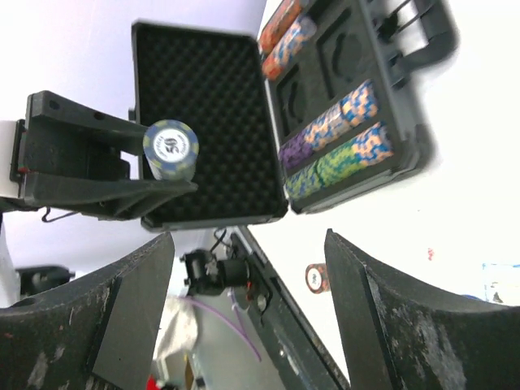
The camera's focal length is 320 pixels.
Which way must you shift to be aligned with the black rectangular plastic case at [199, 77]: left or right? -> Left
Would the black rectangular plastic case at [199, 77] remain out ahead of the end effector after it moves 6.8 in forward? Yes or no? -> Yes
